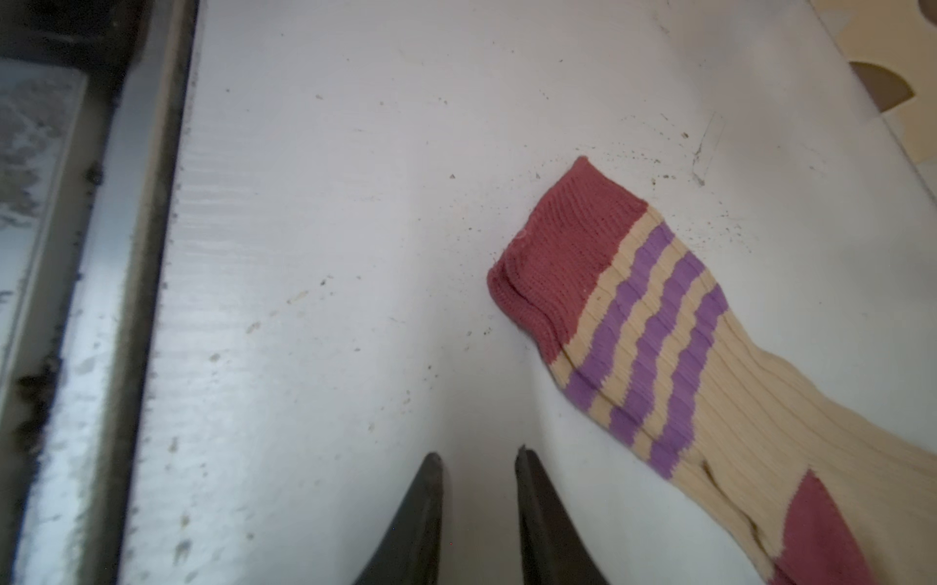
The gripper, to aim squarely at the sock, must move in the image down.
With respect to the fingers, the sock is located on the right.
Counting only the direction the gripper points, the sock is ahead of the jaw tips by 3 cm.
